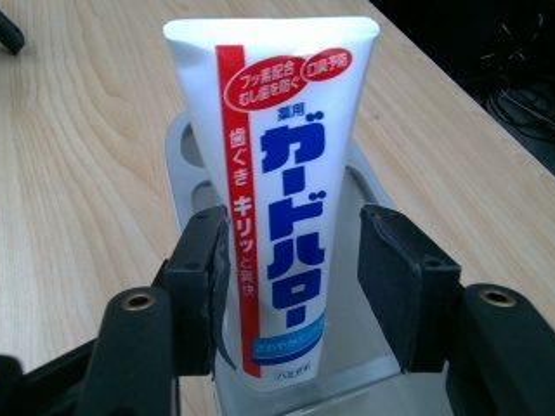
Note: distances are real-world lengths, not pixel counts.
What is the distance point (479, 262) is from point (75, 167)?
302 mm

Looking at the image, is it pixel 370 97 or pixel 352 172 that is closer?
pixel 352 172

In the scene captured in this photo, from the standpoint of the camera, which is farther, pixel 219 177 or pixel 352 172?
pixel 352 172

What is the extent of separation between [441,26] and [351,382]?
5.049ft

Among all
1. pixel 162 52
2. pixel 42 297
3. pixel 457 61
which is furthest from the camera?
pixel 457 61

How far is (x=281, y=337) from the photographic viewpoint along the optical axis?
0.434 ft

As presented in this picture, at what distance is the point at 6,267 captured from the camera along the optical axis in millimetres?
213

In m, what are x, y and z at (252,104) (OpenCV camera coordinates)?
(-0.005, -0.022, 0.079)

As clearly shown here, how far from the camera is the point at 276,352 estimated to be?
0.135m

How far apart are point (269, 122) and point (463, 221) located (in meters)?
0.269

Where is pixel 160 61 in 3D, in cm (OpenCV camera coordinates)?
(-11.0, -13.8, 35.0)

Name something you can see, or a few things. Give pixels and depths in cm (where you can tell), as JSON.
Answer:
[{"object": "grey holder", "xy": [188, 174], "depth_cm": 13.3}, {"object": "white toothpaste tube", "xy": [280, 200]}]

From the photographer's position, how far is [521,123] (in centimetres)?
159.8

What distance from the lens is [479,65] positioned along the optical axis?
4.753ft

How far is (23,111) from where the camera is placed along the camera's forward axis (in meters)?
0.284

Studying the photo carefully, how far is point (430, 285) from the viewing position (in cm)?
7.1

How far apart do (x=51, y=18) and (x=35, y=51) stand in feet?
0.182

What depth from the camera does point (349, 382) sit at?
0.343ft
